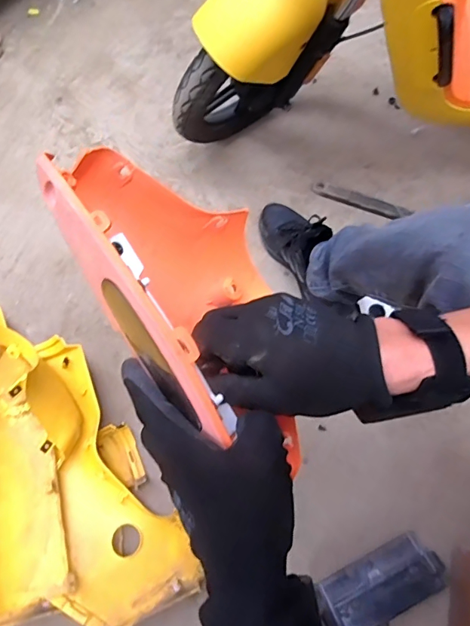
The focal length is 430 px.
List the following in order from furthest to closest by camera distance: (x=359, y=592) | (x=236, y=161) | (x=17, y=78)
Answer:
(x=17, y=78)
(x=236, y=161)
(x=359, y=592)

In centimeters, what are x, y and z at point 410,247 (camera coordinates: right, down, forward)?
(18.8, -7.2, 47.4)

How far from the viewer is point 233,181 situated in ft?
3.13

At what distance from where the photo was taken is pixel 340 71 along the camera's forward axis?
1.06 metres

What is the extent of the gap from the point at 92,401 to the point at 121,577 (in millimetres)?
251

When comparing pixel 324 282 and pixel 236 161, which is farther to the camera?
pixel 236 161

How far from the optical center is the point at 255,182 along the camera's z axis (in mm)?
954

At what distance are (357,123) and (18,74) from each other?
35.35 inches

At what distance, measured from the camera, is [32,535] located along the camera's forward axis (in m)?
0.62

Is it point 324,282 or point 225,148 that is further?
point 225,148

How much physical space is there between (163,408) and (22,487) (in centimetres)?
47.8

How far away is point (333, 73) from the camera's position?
106.0 cm

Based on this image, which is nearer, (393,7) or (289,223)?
(393,7)

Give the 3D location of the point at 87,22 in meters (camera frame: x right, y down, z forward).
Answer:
(-0.426, -0.845, 1.171)

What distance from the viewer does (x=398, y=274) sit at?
508 millimetres

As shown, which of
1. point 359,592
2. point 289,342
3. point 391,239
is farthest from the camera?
point 359,592

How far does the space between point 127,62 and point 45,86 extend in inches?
8.97

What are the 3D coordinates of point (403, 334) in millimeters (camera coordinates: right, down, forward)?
(110, 13, 292)

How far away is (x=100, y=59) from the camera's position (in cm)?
111.0

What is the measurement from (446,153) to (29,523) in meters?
1.04

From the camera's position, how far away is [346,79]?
1059 mm

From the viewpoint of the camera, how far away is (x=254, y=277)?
1.336ft

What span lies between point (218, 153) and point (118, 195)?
69.6 centimetres
